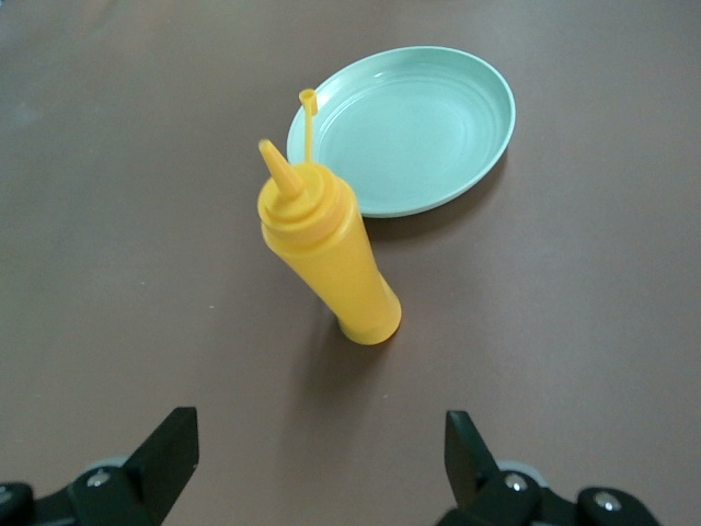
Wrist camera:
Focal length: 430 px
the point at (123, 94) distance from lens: 0.552 m
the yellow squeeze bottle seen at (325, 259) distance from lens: 0.195 m
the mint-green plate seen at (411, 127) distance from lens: 0.387 m
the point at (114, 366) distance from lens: 0.348 m
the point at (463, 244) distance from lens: 0.322 m
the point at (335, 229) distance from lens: 0.190 m
